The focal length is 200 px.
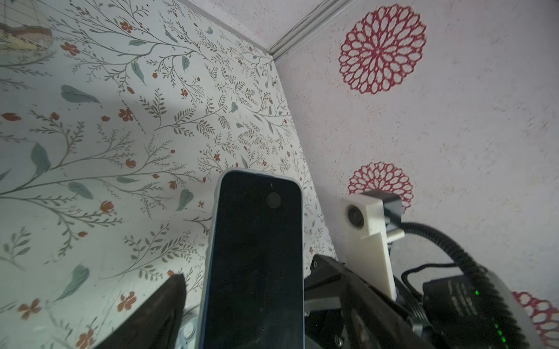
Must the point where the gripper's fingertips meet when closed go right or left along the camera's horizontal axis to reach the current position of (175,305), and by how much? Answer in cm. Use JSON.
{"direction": "left", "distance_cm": 4.2}

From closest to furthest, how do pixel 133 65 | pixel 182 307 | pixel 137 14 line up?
pixel 182 307 < pixel 133 65 < pixel 137 14

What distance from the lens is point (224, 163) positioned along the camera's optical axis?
35.2 centimetres

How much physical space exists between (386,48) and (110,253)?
0.72m

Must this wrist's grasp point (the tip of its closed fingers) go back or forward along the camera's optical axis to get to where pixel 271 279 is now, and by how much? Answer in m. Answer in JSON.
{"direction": "forward", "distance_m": 0.028}

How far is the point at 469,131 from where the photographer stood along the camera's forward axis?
0.47 meters

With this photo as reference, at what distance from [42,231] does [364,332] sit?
0.808ft

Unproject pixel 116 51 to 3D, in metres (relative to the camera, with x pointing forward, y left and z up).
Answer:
(0.254, 0.194, 0.149)

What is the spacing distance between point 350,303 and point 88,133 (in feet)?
0.90

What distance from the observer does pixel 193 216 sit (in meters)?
0.28

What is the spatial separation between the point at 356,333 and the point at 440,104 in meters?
0.62

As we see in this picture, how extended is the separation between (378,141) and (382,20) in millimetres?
307

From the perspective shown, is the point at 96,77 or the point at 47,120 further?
the point at 96,77

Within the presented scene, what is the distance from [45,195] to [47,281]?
0.07 m

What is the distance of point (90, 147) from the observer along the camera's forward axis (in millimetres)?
207

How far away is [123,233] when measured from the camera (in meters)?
0.21

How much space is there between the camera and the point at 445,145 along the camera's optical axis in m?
0.50

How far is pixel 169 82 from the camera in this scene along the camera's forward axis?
306mm

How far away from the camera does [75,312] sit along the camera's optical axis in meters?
0.17

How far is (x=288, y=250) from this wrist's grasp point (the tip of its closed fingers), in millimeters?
39

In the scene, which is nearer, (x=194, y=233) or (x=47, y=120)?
(x=47, y=120)

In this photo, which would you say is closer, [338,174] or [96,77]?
[96,77]

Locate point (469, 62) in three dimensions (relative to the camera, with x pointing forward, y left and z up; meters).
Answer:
(0.457, -0.475, 0.241)

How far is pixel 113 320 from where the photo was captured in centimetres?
18.5

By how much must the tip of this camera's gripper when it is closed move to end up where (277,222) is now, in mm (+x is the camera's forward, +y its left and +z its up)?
(36, -7, 19)

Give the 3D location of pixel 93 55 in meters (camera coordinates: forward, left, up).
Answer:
(0.232, 0.204, 0.131)

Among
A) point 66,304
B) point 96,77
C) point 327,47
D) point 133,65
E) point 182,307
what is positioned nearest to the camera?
point 182,307
